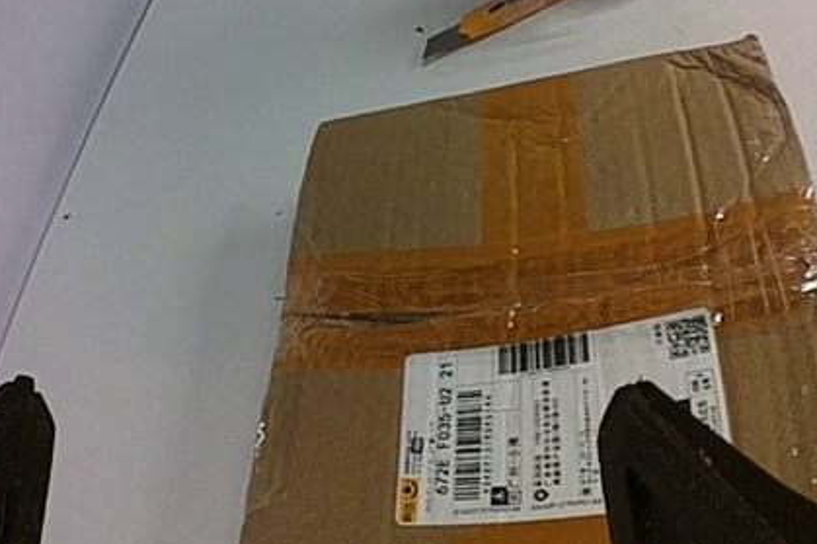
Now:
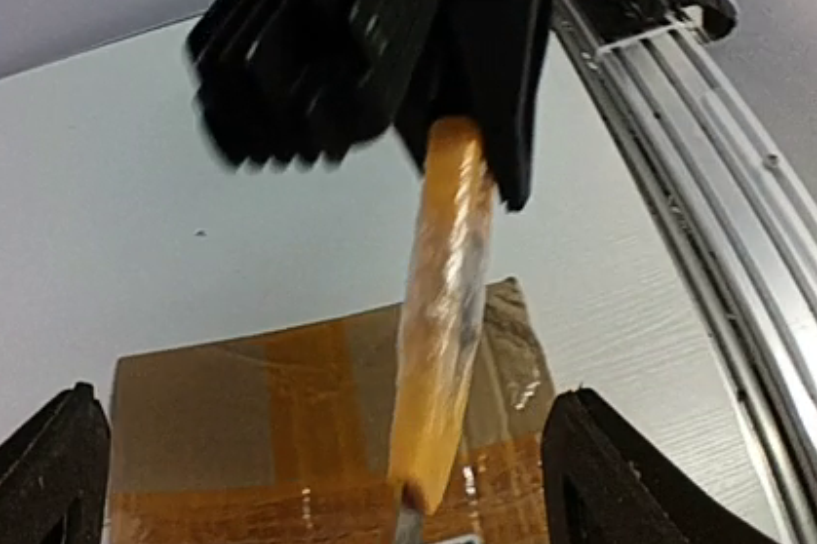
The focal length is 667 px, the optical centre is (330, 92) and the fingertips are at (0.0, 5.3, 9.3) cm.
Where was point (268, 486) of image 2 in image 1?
[471, 246]
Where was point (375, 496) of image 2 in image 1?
[593, 258]
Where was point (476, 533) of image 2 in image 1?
[708, 306]
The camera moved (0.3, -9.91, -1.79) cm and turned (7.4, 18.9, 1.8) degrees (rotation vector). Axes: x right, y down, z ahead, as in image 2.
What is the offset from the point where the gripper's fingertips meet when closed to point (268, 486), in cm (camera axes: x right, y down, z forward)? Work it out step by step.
In image 1: (471, 246)
Lens distortion: too large to triangulate
Depth ≈ 30.7 cm
Right of the camera ≈ -3.3 cm
Down from the camera ≈ 20.7 cm
From the fingertips = (right, down, depth) - fingertips = (-3.3, 20.7, 30.7) - (0.0, 5.3, 9.3) = (-3.3, 15.4, 21.4) cm
Is that point where the fingertips would close? no
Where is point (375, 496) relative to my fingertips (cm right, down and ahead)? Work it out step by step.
In image 1: (593, 258)
Lens distortion: too large to triangulate
Depth ≈ 29.3 cm
Right of the camera ≈ 2.3 cm
Down from the camera ≈ 20.3 cm
From the fingertips = (right, down, depth) - fingertips = (2.3, 20.3, 29.3) - (0.0, 5.3, 9.3) = (2.3, 15.0, 20.0) cm
Is that point where the fingertips would close? no
